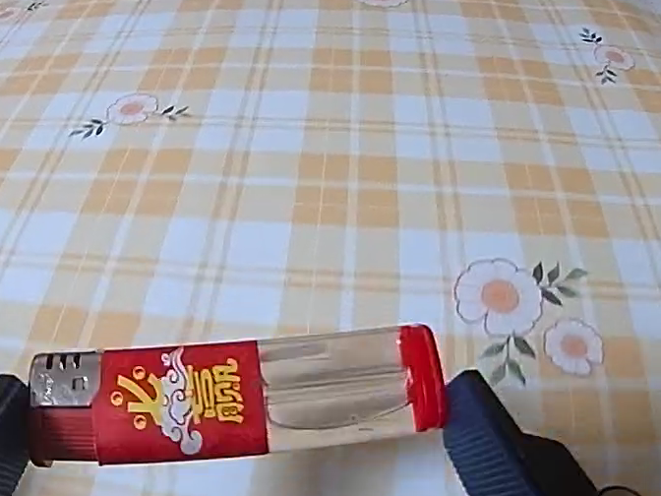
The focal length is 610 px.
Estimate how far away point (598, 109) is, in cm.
31.4
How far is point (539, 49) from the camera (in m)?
0.361
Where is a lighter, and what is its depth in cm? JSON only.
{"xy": [160, 403], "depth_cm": 11.1}
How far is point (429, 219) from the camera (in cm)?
27.1
